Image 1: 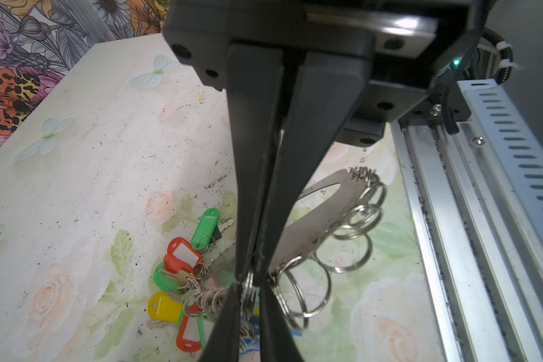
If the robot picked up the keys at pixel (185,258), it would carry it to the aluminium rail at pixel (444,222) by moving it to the right in the frame.
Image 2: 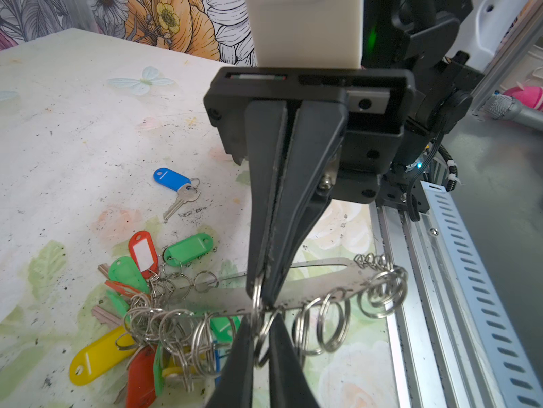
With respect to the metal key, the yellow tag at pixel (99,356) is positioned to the left in the frame.
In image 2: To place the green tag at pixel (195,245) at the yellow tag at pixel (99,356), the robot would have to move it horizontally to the left in the image.
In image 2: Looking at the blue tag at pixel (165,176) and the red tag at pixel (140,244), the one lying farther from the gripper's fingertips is the blue tag.
